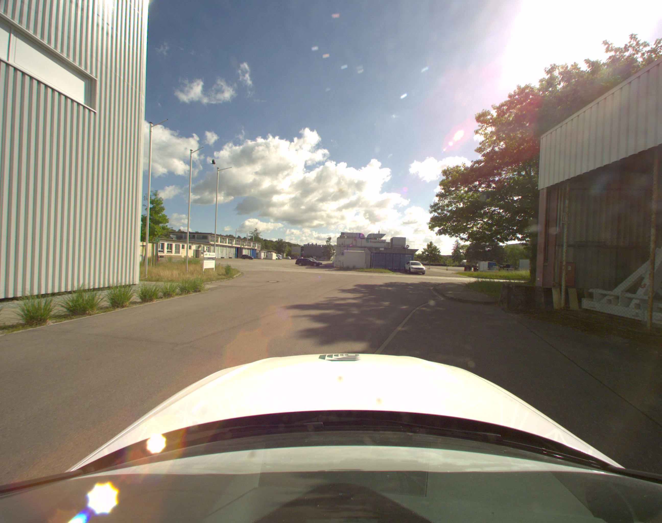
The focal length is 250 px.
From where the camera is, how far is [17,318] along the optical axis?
450cm

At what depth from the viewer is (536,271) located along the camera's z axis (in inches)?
324

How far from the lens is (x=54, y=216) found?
6781 mm

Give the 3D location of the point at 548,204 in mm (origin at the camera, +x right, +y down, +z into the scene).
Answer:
(6948, -1776, 8093)

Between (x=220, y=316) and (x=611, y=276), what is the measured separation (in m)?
11.9

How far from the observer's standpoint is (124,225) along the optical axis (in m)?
8.82

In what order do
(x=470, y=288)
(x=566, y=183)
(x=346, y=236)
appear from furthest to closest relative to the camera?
(x=346, y=236) → (x=470, y=288) → (x=566, y=183)

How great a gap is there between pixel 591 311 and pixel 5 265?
15.6 m

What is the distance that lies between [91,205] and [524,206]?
18.6 m

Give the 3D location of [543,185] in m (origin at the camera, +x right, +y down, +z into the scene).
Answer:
(6.75, -2.41, 8.06)

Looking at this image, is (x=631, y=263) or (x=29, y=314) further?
(x=631, y=263)

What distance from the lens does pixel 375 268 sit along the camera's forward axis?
1452 inches

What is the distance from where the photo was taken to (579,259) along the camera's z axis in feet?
26.6

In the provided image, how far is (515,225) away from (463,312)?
1073cm

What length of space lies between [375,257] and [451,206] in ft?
57.1

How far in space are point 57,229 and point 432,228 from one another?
67.3ft

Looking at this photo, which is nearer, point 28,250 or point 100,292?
point 100,292

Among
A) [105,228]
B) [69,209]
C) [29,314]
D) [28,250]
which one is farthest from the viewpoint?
[105,228]

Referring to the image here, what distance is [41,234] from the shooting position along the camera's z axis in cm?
651

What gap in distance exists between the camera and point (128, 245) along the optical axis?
8952 millimetres

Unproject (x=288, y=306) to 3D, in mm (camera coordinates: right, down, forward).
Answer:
(-1424, 1369, 7435)

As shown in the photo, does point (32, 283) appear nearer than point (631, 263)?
Yes

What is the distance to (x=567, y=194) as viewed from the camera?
8.11 m
